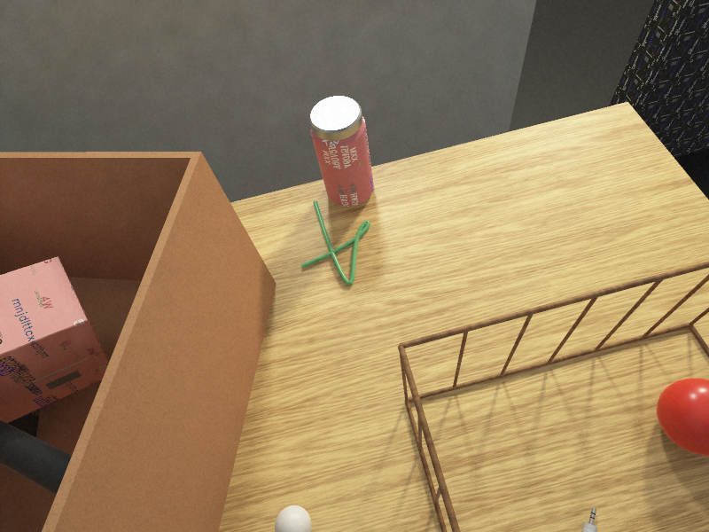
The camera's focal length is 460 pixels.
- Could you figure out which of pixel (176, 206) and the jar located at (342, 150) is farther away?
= jar located at (342, 150)
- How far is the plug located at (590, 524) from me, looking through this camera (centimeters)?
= 38.1
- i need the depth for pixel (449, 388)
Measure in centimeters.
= 45.7
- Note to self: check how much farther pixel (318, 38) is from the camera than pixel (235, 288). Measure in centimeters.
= 34.9
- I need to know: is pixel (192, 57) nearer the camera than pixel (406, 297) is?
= no
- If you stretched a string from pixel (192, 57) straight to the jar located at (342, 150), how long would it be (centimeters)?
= 42.8
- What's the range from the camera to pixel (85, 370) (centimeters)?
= 44.6
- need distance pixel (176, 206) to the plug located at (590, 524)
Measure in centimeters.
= 41.9
